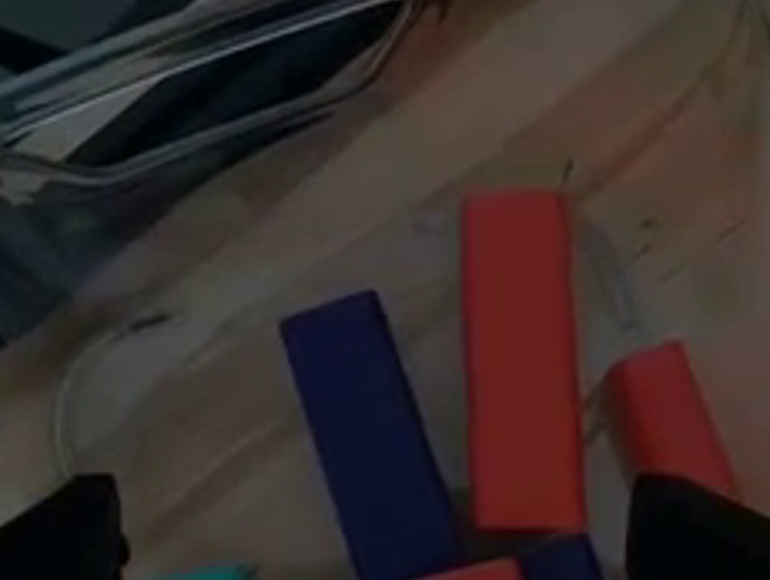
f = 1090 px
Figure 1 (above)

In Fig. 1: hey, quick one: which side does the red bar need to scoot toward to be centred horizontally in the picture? Left
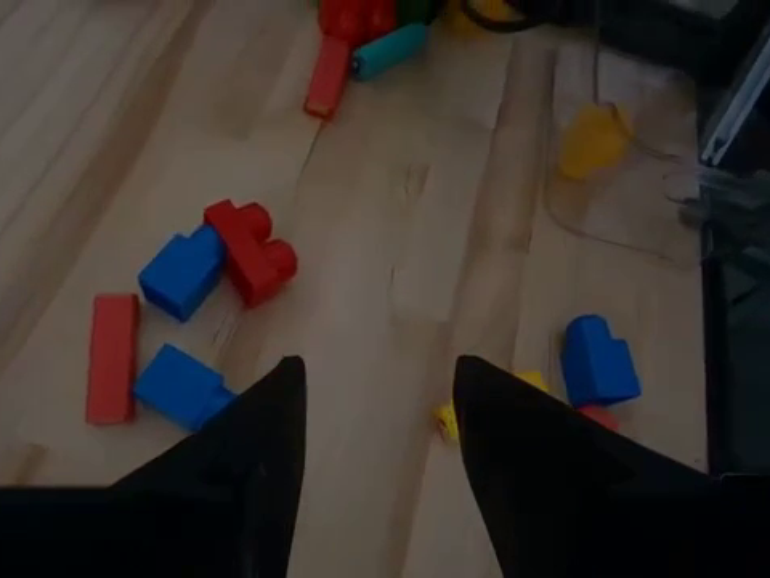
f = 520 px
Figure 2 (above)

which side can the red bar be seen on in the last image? Left
